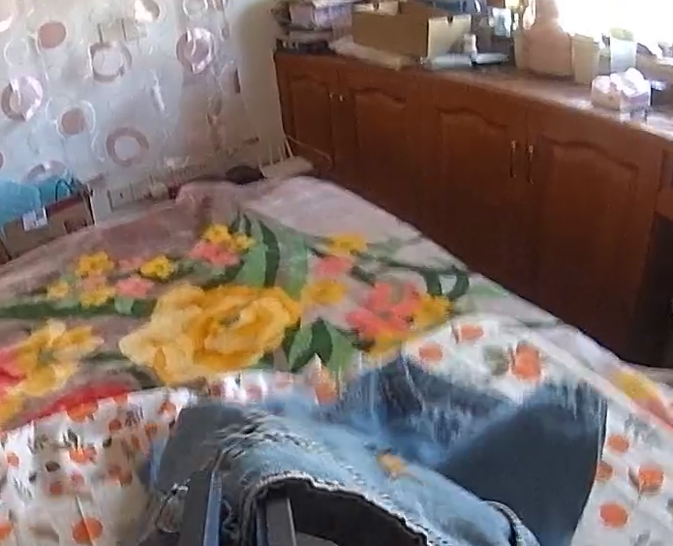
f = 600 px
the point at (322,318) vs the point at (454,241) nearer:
the point at (322,318)
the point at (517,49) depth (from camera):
1.6 m
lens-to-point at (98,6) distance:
1.6 m
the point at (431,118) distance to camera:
1.6 m
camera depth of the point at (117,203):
1.8 m
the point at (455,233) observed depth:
1.7 m
